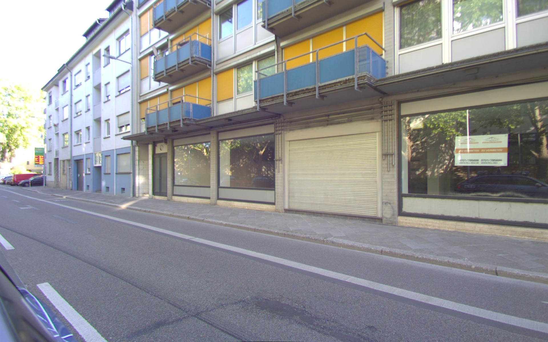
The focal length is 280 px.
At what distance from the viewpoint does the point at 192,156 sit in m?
16.8

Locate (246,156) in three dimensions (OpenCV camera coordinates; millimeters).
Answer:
(-1615, -958, 20079)

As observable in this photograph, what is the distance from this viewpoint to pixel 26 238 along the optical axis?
697 cm

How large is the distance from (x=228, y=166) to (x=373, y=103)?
7.54 metres

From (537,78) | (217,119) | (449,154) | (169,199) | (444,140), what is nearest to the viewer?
(537,78)

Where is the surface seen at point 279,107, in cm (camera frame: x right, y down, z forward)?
(33, -202, 948)

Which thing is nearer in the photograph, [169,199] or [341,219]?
[341,219]

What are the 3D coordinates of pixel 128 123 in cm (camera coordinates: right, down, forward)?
(-985, -316, 1977)

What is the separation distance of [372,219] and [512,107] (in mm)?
4290

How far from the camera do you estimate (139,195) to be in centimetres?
1852

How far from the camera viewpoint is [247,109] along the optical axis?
33.8 feet

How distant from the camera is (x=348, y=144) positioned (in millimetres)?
8873

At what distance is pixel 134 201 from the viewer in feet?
55.0

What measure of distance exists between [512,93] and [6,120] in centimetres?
9621

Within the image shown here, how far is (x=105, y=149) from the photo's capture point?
2246cm

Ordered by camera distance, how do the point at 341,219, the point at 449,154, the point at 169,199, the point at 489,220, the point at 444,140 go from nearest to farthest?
the point at 489,220, the point at 341,219, the point at 444,140, the point at 449,154, the point at 169,199

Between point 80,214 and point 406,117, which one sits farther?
point 80,214

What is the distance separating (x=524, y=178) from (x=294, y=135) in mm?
15340

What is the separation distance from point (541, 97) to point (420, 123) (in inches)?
95.4

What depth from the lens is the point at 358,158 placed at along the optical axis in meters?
8.64

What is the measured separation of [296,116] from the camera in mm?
10035

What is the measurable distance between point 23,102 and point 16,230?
316 feet

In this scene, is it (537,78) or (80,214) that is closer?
(537,78)
